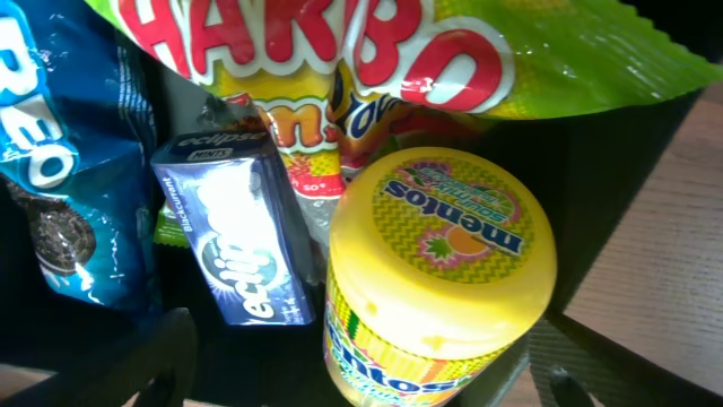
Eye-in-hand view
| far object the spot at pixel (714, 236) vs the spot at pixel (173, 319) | The spot at pixel (714, 236) |
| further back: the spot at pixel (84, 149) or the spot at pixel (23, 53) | The spot at pixel (84, 149) |
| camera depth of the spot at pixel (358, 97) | 8.9 cm |
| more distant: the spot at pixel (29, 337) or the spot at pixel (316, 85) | The spot at pixel (29, 337) |
